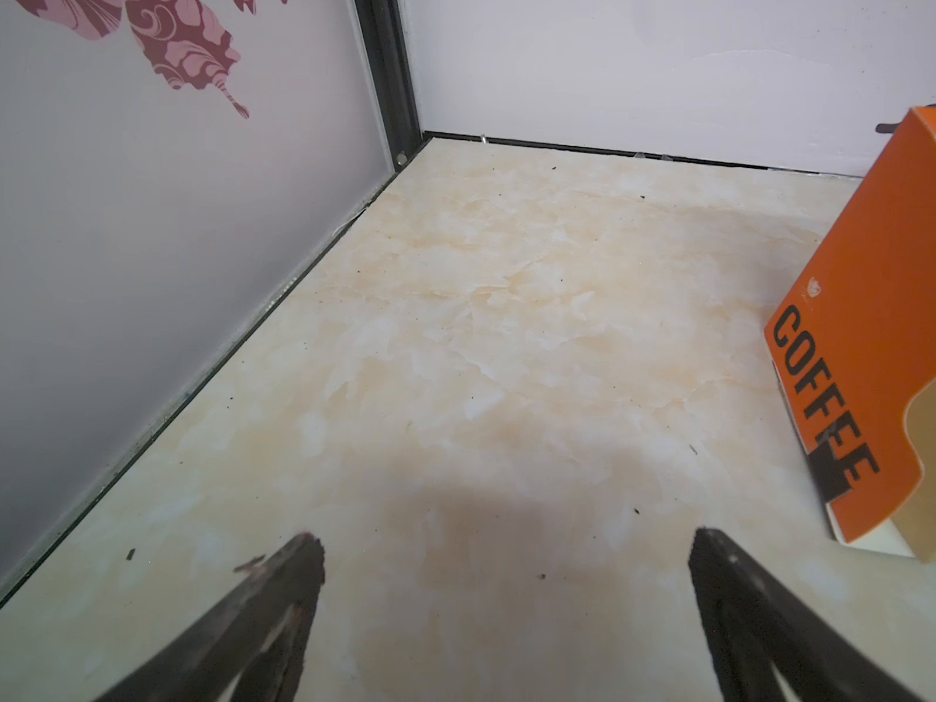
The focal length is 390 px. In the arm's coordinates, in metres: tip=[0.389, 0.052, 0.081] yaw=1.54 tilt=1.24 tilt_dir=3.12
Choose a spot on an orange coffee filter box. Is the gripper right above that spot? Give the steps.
Orange coffee filter box: pixel (883, 340)
Where the gripper would land: (507, 627)
Gap right in the picture: about 0.143 m
Gap up in the picture: about 0.068 m
Picture right, in the arm's axes = (cos(yaw), sin(yaw)) = (cos(1.54), sin(1.54)) = (0.031, 1.000)
Picture up, in the arm's axes = (-sin(yaw), cos(yaw)) = (-1.000, 0.031)
Move = gap right * picture right + gap up * picture up = 0.143 * (0.031, 1.000) + 0.068 * (-1.000, 0.031) = (-0.064, 0.145) m
Target = tip + move = (0.389, 0.052) + (-0.064, 0.145) = (0.325, 0.197) m
Length of the move = sqrt((-0.064)^2 + 0.145^2) = 0.158 m
Lined up (within 0.02 m)? 0.158 >= 0.02, so no
